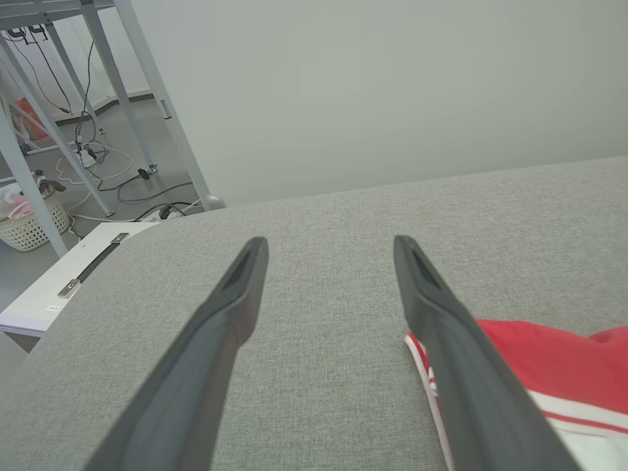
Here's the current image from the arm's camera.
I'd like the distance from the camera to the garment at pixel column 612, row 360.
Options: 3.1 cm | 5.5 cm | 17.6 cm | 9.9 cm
17.6 cm
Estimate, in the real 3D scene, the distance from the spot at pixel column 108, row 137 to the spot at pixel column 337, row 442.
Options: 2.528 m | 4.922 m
2.528 m
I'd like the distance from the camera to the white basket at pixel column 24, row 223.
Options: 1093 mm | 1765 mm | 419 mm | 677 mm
1093 mm
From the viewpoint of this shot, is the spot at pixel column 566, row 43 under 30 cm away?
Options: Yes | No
No
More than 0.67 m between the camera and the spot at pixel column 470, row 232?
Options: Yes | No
No
